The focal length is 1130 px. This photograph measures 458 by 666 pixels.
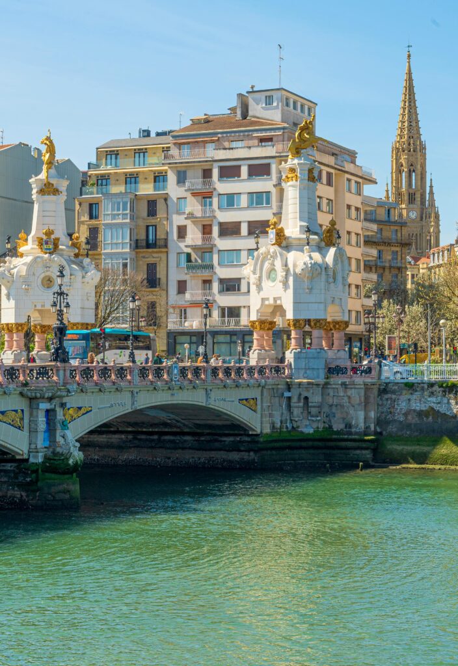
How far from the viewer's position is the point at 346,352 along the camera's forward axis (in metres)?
61.3

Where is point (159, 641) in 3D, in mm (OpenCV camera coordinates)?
(-1731, 7711, 28219)

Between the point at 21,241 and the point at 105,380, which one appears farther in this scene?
the point at 21,241

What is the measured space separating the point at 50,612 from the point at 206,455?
91.5ft

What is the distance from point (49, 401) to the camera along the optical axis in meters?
41.7

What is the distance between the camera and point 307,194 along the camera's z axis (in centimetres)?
6053

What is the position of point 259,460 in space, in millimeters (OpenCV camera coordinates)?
(1562, 6461, 57094)

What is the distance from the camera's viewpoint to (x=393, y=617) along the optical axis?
3048 centimetres

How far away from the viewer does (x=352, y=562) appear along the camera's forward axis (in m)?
36.5

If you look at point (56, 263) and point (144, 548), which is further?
point (56, 263)

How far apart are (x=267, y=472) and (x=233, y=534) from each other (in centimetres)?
1582

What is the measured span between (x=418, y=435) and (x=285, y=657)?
1273 inches

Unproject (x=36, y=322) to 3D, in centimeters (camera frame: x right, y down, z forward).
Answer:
(-955, -50, 5594)

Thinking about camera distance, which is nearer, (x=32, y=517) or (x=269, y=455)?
(x=32, y=517)

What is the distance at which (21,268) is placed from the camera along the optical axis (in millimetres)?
54688

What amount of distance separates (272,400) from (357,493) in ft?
35.2

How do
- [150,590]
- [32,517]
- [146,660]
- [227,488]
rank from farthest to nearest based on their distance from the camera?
1. [227,488]
2. [32,517]
3. [150,590]
4. [146,660]

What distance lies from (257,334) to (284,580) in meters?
28.3

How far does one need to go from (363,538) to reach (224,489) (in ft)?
38.3

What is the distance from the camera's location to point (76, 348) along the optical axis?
61281 millimetres

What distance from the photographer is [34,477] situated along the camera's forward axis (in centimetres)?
4188

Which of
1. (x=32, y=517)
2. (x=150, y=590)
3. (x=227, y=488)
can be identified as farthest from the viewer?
(x=227, y=488)

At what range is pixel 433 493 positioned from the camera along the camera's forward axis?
48594 mm
